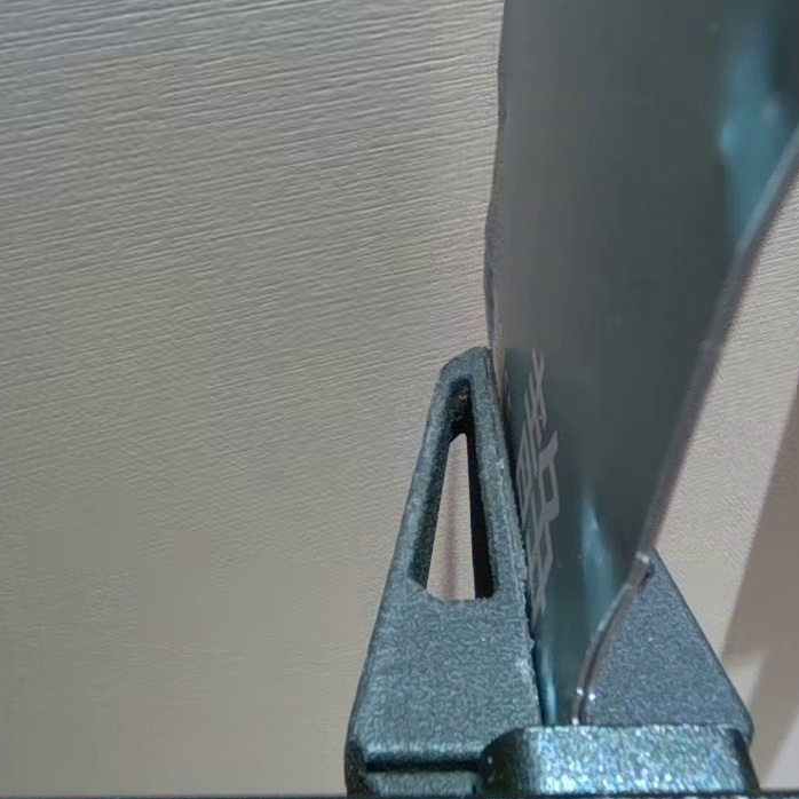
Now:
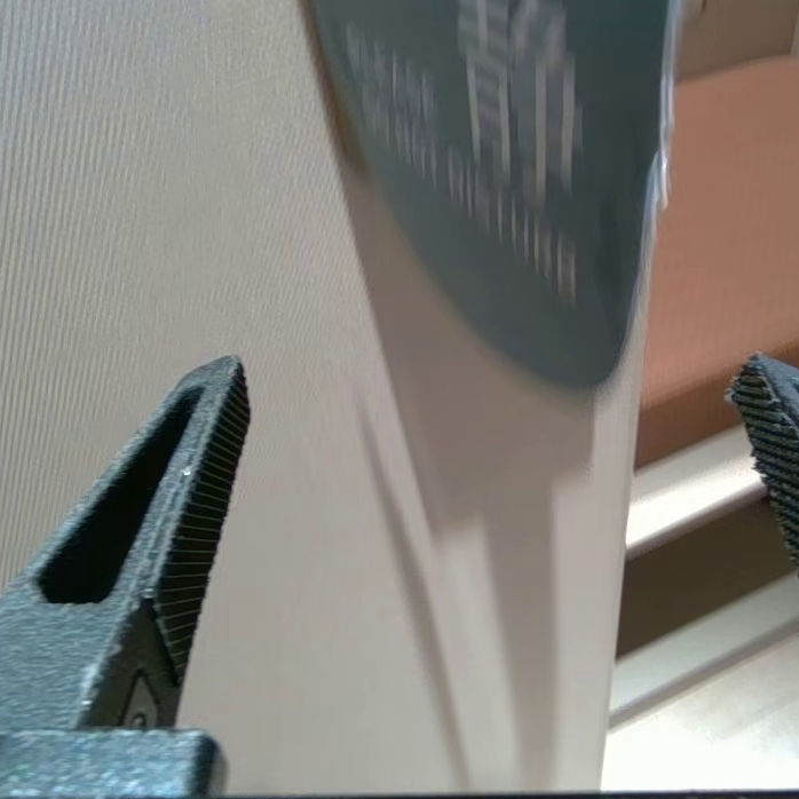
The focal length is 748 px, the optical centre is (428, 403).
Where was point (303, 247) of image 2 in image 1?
[754, 386]
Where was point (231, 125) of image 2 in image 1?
[754, 275]
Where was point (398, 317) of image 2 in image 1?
[798, 457]
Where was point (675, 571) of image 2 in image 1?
out of view
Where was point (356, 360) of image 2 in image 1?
[745, 491]
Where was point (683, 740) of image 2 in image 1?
out of view
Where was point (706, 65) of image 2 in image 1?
out of view
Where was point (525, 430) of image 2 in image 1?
out of view
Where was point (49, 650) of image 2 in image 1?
on the gripper
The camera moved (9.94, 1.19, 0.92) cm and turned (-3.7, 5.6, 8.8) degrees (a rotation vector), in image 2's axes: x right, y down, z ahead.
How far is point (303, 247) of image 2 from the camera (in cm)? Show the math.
Same point in image 1: (754, 386)
Lens distortion: small
With the camera's turn undone = (754, 386) rotated by (3.7, -5.6, -8.8) degrees = (662, 296)
Parallax in x = 662 - 303 = 359 px
Pixels from centre = 662 - 428 = 234 px
Depth = (focal length × move right - pixels from centre × move ahead) / parallax = (748 × 9.94 - 234 × 0.92) / 359 = (7435.12 - 215.28) / 359 = 7219.84 / 359 = 20.1 cm
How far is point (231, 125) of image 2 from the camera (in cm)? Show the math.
Same point in image 1: (754, 275)
Lens distortion: small
With the camera's turn undone = (754, 275) rotated by (3.7, -5.6, -8.8) degrees = (648, 188)
Parallax in x = 648 - 231 = 417 px
Pixels from centre = 648 - 428 = 220 px
Depth = (focal length × move right - pixels from centre × move ahead) / parallax = (748 × 9.94 - 220 × 0.92) / 417 = (7435.12 - 202.4) / 417 = 7232.72 / 417 = 17.3 cm
